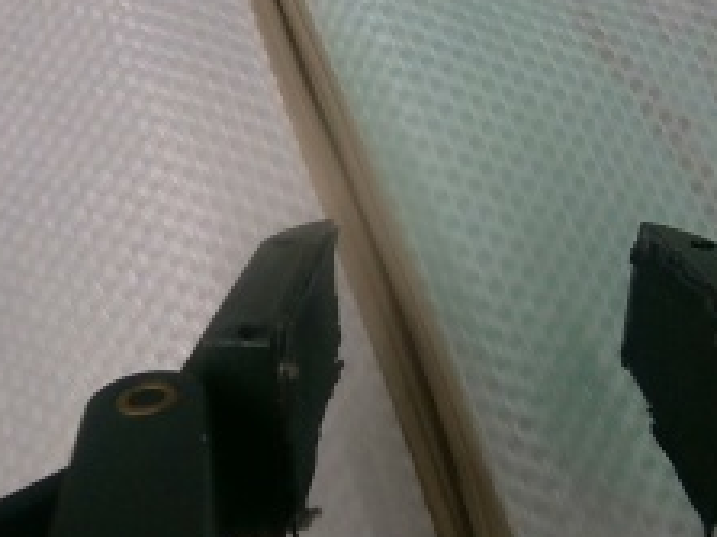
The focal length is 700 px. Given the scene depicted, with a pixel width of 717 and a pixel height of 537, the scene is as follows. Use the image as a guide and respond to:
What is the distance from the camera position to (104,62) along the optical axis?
162 millimetres

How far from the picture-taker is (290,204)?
5.88 inches

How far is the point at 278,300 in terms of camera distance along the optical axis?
0.083 m

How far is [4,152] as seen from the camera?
15.9 centimetres

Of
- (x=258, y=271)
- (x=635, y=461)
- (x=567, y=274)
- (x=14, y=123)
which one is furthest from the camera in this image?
(x=14, y=123)

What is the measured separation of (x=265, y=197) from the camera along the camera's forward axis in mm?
150

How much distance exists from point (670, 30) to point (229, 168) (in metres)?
0.102

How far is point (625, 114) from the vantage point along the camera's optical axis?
0.146m

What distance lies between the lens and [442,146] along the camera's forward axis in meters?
0.144

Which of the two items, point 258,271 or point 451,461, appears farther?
point 451,461

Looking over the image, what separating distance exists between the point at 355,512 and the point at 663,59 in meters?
0.115

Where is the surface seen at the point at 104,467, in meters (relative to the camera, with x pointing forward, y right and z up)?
(0.063, -0.022, -0.017)

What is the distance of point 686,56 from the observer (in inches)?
5.82

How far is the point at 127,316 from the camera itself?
0.482 feet

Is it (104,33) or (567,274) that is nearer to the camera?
(567,274)

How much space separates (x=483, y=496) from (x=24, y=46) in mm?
142

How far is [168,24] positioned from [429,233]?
80 mm

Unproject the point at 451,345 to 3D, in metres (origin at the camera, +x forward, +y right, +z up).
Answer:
(0.133, 0.018, -0.015)

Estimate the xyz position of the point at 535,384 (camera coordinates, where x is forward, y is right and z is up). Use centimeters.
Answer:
(13.0, 3.4, -2.2)

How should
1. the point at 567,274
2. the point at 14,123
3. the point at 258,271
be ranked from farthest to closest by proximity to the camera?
1. the point at 14,123
2. the point at 567,274
3. the point at 258,271

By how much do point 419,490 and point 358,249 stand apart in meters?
0.048

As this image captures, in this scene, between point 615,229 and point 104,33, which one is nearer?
point 615,229

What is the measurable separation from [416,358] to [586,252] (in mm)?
41
